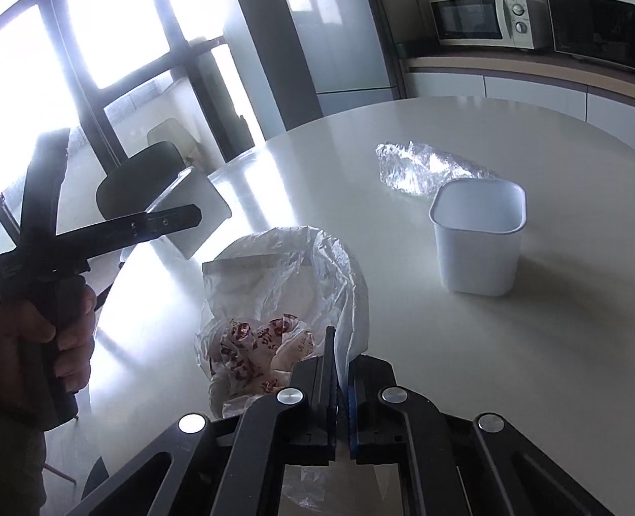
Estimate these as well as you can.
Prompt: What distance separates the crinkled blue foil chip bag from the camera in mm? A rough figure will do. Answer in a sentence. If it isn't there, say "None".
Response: None

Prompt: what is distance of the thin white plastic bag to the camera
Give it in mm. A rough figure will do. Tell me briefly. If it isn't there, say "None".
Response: Depth: 151 millimetres.

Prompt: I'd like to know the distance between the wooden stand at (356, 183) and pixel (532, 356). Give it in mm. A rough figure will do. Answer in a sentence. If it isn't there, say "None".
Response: None

